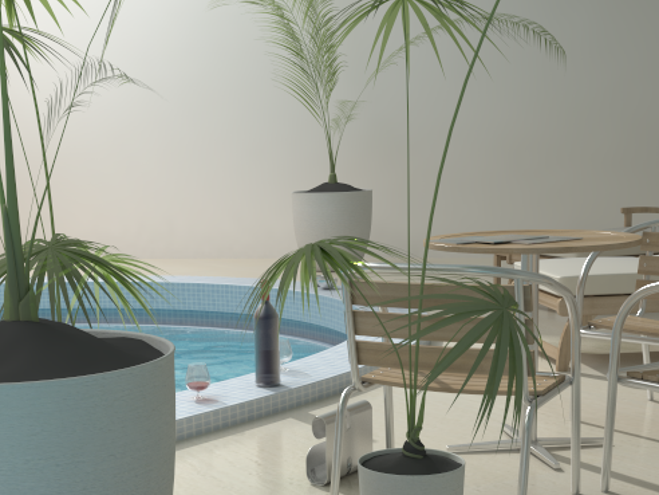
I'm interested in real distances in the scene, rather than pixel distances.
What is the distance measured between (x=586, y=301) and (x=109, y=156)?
6.74 m

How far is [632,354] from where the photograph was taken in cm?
583

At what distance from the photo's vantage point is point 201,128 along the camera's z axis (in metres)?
11.0

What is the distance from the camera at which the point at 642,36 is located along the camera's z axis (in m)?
10.1

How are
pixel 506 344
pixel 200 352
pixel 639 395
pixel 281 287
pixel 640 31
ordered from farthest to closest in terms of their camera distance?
pixel 640 31
pixel 200 352
pixel 639 395
pixel 281 287
pixel 506 344

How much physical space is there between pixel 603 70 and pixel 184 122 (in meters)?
3.68

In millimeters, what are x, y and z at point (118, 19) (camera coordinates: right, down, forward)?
(-1962, -2109, 11101)

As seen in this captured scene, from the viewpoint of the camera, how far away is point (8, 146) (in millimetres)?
2386

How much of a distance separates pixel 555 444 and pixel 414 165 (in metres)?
6.63

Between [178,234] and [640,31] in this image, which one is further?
[178,234]

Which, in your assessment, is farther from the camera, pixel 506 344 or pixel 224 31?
pixel 224 31

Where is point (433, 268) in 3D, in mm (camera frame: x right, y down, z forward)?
(271, 59, 3185)

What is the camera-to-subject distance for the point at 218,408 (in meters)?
4.44

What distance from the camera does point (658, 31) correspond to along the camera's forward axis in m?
10.1

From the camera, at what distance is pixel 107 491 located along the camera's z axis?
2251 millimetres

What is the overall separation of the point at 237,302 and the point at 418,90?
3.10 metres

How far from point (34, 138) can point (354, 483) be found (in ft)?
27.7

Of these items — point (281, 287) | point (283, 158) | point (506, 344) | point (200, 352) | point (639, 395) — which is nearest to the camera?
point (506, 344)

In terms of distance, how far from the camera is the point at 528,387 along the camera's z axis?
11.1ft

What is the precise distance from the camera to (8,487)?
216 cm

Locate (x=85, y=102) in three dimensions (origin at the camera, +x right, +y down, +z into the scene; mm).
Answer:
(-2319, -1374, 11252)

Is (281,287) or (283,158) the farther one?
(283,158)

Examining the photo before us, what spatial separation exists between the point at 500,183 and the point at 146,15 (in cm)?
356
